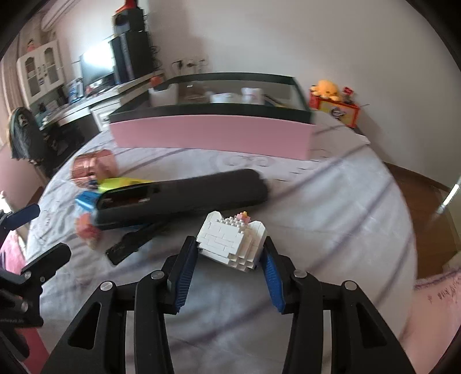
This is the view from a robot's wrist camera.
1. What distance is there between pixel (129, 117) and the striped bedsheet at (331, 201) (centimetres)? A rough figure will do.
26 centimetres
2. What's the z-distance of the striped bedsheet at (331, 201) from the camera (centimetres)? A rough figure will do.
14 centimetres
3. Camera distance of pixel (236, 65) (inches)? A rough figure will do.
39 inches
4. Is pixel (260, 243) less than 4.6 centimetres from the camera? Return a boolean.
false
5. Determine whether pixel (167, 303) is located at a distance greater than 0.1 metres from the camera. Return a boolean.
false
